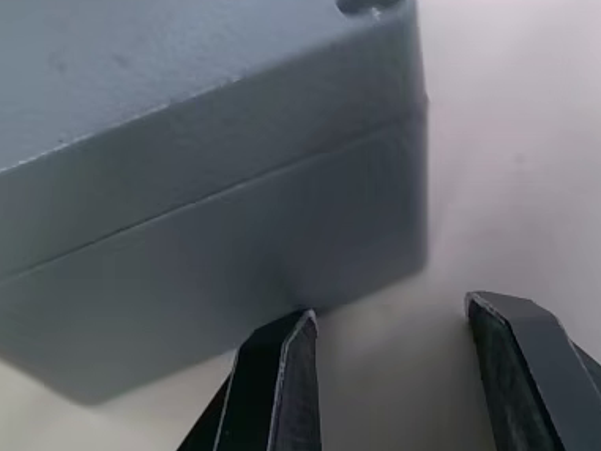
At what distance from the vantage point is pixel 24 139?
6.7 centimetres

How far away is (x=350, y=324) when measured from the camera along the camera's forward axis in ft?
0.35

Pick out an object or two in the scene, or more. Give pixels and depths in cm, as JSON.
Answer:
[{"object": "flat grey lid", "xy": [81, 43], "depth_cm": 7.3}]

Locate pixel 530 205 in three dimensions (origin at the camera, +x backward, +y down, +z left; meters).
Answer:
(-0.112, -0.004, -0.043)

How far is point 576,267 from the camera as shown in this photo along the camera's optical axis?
0.10 meters

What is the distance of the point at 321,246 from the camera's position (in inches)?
3.57

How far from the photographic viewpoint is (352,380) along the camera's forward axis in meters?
0.10

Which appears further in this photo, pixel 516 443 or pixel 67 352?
pixel 67 352

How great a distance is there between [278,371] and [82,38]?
4.5 centimetres

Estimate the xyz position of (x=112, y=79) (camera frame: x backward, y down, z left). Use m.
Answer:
(-0.069, -0.015, 0.020)

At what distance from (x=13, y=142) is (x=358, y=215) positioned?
1.73 inches

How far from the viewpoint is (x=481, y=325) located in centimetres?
8.3

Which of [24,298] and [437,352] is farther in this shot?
[437,352]

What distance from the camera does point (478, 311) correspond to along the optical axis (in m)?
0.09

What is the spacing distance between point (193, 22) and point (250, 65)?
0.01m

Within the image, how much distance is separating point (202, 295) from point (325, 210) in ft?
0.07

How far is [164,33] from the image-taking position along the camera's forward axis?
0.07m
